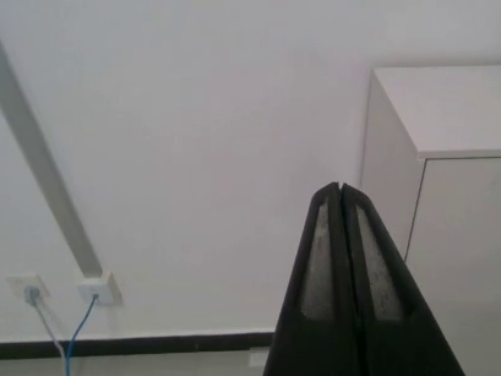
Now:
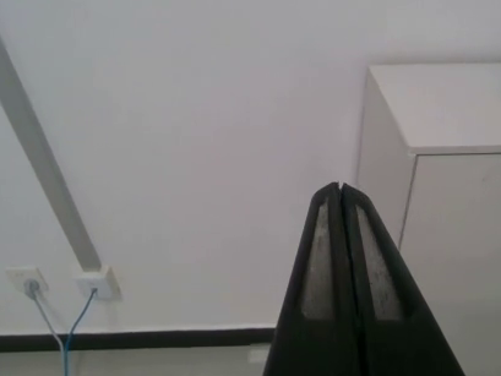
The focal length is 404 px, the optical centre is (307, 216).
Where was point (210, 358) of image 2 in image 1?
[212, 363]
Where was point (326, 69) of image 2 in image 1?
[329, 72]
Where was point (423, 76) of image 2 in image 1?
[427, 79]
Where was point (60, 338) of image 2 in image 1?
[61, 345]
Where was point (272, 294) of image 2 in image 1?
[275, 298]
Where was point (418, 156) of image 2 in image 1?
[427, 160]
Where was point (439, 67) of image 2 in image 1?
[443, 70]
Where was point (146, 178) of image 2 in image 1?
[148, 183]
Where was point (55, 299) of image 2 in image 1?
[56, 305]
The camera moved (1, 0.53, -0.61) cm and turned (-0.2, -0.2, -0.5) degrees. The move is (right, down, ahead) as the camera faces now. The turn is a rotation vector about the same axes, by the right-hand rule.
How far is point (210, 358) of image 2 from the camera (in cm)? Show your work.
Same point in image 1: (212, 363)
Lens distortion: small
Without the rotation = (212, 363) rotated by (0.2, 0.2, 0.5) degrees = (212, 360)
Parallax in x = 212 - 210 = 2 px, too small to triangulate
Estimated depth ~ 112.2 cm
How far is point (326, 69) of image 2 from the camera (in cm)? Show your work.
Same point in image 1: (329, 72)
Lens distortion: small
Without the rotation = (329, 72) rotated by (0.2, 0.2, 0.5) degrees = (332, 71)
Parallax in x = 332 - 326 = 6 px, too small to triangulate
Estimated depth ~ 68.8 cm
